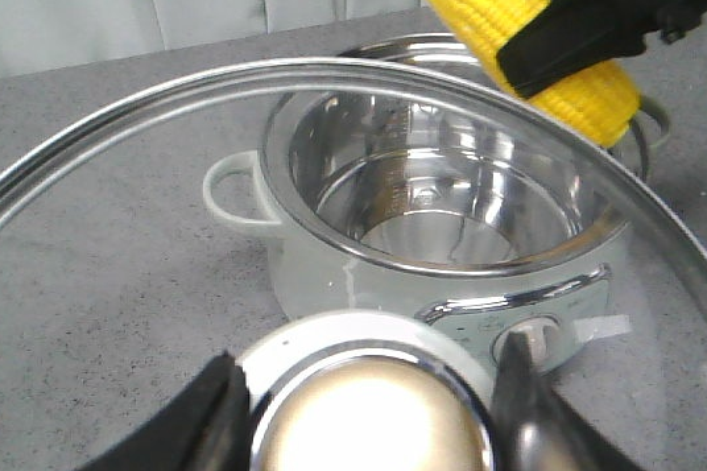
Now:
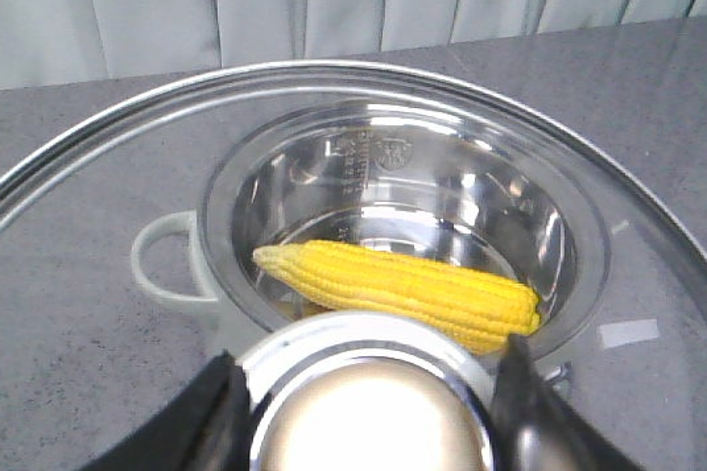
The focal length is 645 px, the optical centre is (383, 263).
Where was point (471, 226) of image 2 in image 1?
[509, 160]
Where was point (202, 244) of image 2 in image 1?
[265, 177]
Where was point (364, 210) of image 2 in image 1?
[410, 152]
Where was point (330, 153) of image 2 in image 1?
[376, 96]
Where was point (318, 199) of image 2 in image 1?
[367, 142]
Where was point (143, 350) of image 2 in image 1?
[214, 287]
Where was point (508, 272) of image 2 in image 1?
[545, 197]
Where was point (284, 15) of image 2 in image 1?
out of view
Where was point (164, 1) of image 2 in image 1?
out of view
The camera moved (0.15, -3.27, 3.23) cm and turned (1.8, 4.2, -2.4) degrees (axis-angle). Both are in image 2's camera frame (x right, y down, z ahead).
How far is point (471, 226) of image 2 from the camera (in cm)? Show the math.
Same point in image 1: (509, 160)
Lens distortion: small
Without the rotation = (509, 160) rotated by (-1.8, -4.2, 2.4) degrees = (464, 186)
Disparity in y = 186 − 226 = -40 px
Pixels from centre = 186 − 263 = -77 px
Depth = (focal length × move down − pixels from centre × move ahead) ÷ disparity = (645 × (-3.27) − (-77) × 3.23) ÷ (-40) = (-2109.15 − (-248.71)) ÷ (-40) = -1860.44 ÷ (-40) = 46.5 cm
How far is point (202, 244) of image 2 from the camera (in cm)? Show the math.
Same point in image 1: (265, 177)
Lens distortion: small
Without the rotation = (265, 177) rotated by (-1.8, -4.2, 2.4) degrees = (219, 190)
Disparity in y = 190 − 244 = -54 px
Pixels from centre = 190 − 263 = -73 px
Depth = (focal length × move down − pixels from centre × move ahead) ÷ disparity = (645 × (-3.27) − (-73) × 3.23) ÷ (-54) = (-2109.15 − (-235.79)) ÷ (-54) = -1873.36 ÷ (-54) = 34.7 cm
